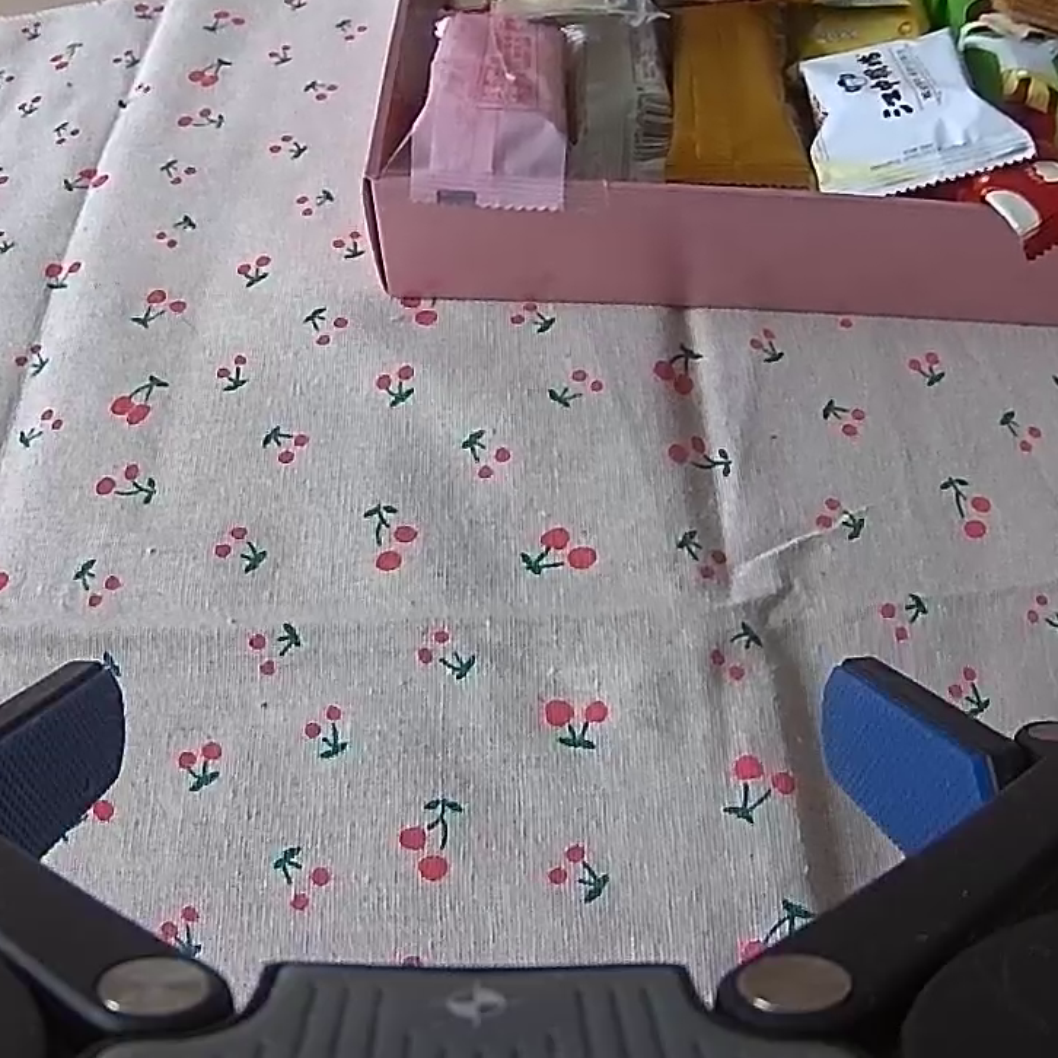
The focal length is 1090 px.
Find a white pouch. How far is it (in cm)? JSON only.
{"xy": [907, 111], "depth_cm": 28.5}
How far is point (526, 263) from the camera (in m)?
0.297
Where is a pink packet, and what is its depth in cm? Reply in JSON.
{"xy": [494, 111], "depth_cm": 27.3}
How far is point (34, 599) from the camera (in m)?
0.261
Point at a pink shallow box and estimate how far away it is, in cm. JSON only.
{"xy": [786, 265], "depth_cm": 29.0}
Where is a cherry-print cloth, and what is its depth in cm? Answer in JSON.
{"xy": [335, 477], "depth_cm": 27.7}
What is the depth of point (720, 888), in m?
0.206
